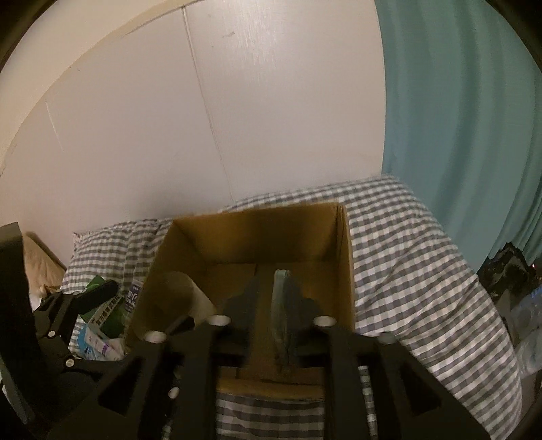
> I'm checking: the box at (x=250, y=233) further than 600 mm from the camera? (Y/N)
N
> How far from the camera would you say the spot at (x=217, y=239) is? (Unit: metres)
Somewhere near 0.273 m.
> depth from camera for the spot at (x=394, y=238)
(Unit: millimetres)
The spot at (x=394, y=238) sits about 276 mm away.
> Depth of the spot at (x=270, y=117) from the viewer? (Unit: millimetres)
Estimated at 323 mm.
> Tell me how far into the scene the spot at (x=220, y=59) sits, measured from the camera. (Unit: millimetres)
Roughly 247 mm.
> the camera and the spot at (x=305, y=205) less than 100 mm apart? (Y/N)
N
